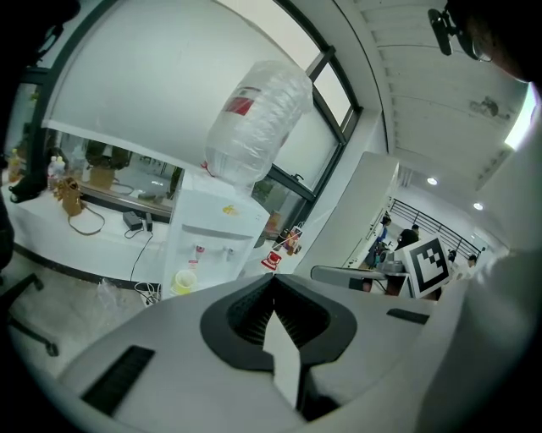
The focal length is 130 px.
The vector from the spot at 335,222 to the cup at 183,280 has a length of 1.439 m.
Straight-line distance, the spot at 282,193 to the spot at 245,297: 1.338 m.
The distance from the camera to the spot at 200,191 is 0.293 m.
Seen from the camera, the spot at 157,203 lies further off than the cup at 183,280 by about 0.438 m.
